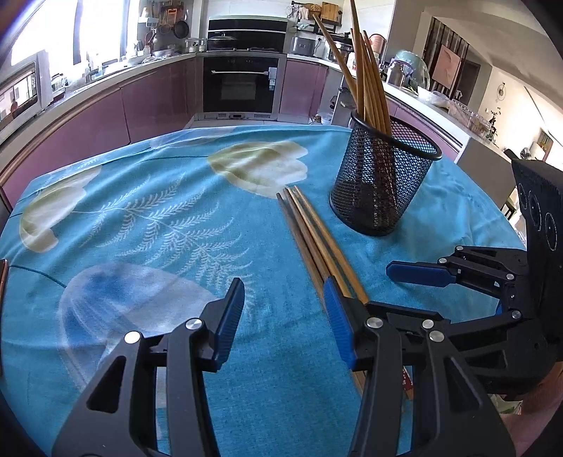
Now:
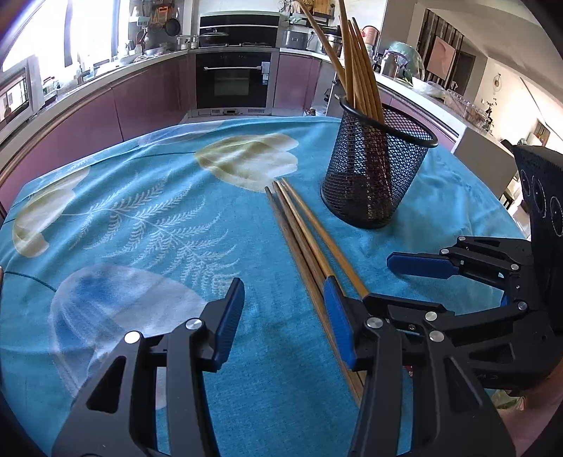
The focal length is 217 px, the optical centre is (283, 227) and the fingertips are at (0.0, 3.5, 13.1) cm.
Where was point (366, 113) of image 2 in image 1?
[375, 126]
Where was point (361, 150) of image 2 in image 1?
[370, 161]
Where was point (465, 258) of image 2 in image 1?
[462, 267]
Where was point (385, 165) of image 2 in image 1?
[391, 175]
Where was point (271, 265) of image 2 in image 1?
[283, 268]
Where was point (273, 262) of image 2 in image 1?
[284, 265]
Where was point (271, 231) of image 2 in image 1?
[283, 235]
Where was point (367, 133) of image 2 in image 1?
[375, 145]
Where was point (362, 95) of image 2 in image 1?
[371, 108]
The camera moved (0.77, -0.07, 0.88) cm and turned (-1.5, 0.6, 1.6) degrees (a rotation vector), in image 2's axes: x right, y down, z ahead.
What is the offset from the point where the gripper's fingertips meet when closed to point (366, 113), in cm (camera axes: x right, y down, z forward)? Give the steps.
Match in image 1: (375, 126)
Lens distortion: too large to triangulate
Depth ≈ 16.6 cm
Right of the camera ≈ 7.5 cm
Down from the camera ≈ -10.2 cm
From the fingertips = (right, down, depth) - fingertips = (7.5, -10.2, 16.6) - (0.0, 3.5, 13.1) = (7.5, -13.7, 3.5) cm
Between the fingers? no
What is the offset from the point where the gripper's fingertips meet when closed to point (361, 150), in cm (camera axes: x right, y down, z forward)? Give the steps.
Match in image 1: (370, 161)
Lens distortion: small
Corrected for the turn = (370, 161) rotated by (1.5, -0.6, -1.6) degrees = (366, 153)
Shift in x = 366 - 361 = 5 px, too small to triangulate
Depth ≈ 15.0 cm
Right of the camera ≈ 6.0 cm
Down from the camera ≈ -5.8 cm
From the fingertips = (right, down, depth) - fingertips = (6.0, -5.8, 15.0) - (0.0, 3.5, 13.1) = (6.0, -9.3, 1.9) cm
Between the fingers? no
